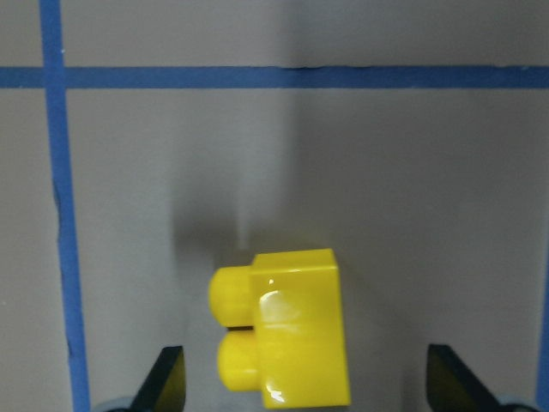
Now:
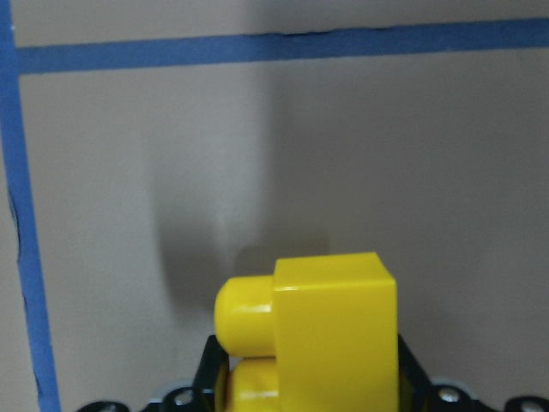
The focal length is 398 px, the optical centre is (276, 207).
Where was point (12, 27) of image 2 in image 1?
[62, 51]
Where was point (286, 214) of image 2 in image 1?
[278, 211]
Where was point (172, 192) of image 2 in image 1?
[187, 190]
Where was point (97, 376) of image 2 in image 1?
[118, 337]
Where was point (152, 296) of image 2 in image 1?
[166, 273]
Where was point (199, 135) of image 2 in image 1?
[211, 145]
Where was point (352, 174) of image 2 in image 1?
[333, 182]
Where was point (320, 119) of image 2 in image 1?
[308, 137]
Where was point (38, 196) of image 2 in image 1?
[77, 188]
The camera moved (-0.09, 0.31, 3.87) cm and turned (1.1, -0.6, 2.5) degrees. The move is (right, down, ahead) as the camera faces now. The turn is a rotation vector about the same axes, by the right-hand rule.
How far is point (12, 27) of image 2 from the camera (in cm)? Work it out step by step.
In image 1: (62, 51)
Lens distortion: small
Corrected for the turn = (62, 51) rotated by (-1.1, 0.6, -2.5) degrees = (62, 70)
Shift in x = 62 - 12 = 50 px
Pixels from centre = 62 - 276 = -214 px
Depth = (focal length × move right - pixels from centre × move ahead) / shift = (398 × (-0.09) - (-214) × 3.87) / 50 = (-35.82 - (-828.18)) / 50 = 792.36 / 50 = 15.8 cm
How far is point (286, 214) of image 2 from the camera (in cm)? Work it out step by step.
In image 1: (278, 211)
Lens distortion: small
Corrected for the turn = (278, 211) rotated by (-1.1, 0.6, -2.5) degrees = (283, 218)
Shift in y = 218 - 214 = 4 px, too small to triangulate
Estimated depth ≈ 16.3 cm
